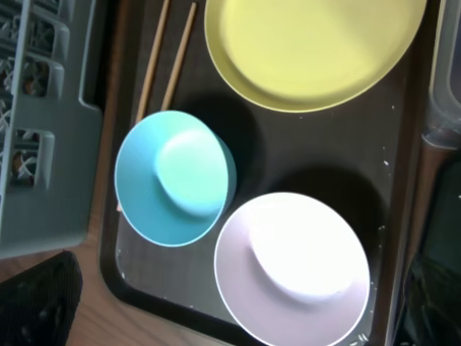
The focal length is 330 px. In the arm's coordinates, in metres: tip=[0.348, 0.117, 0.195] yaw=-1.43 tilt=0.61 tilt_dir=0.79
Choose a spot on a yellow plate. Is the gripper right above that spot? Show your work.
Yellow plate: at (308, 38)
Spot straight below the gripper: (326, 217)
Error right in the image ≈ -0.019 m
Error up in the image ≈ 0.152 m
Image right, in the arm's axes = (cos(yaw), sin(yaw)) = (cos(-1.43), sin(-1.43)) = (0.140, -0.990)
Image up, in the arm's axes = (-sin(yaw), cos(yaw)) = (0.990, 0.140)
Move = error right × image right + error up × image up = -0.019 × (0.140, -0.990) + 0.152 × (0.990, 0.140) = (0.148, 0.040) m
Goal = tip + move = (0.348, 0.117) + (0.148, 0.040) = (0.496, 0.157) m
Distance to move = √(0.148² + 0.040²) = 0.153 m
Lined up (within 0.02 m)? 0.153 ≥ 0.02, so no
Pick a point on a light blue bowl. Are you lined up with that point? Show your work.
Light blue bowl: at (175, 164)
Spot straight below the gripper: (326, 217)
Error right in the image ≈ -0.157 m
Error up in the image ≈ 0.041 m
Image right, in the arm's axes = (cos(yaw), sin(yaw)) = (cos(-1.43), sin(-1.43)) = (0.140, -0.990)
Image up, in the arm's axes = (-sin(yaw), cos(yaw)) = (0.990, 0.140)
Move = error right × image right + error up × image up = -0.157 × (0.140, -0.990) + 0.041 × (0.990, 0.140) = (0.019, 0.161) m
Goal = tip + move = (0.348, 0.117) + (0.019, 0.161) = (0.367, 0.278) m
Distance to move = √(0.019² + 0.161²) = 0.162 m
Lined up (within 0.02 m)? 0.162 ≥ 0.02, so no
